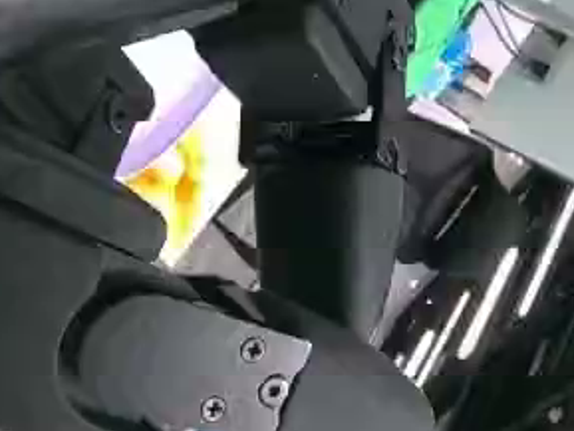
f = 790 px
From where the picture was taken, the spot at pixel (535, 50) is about 156 centimetres away.
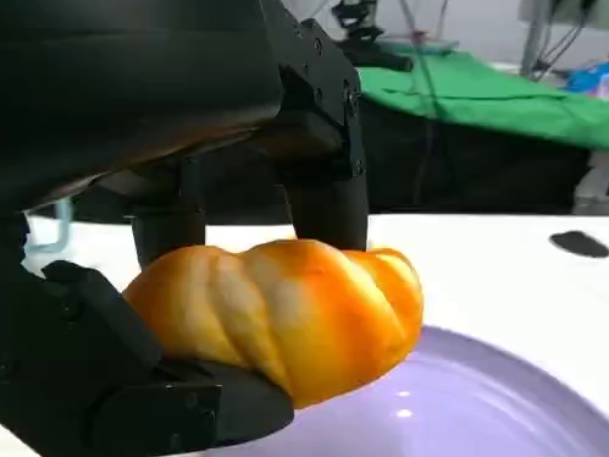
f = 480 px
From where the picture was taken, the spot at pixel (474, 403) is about 28 centimetres away.
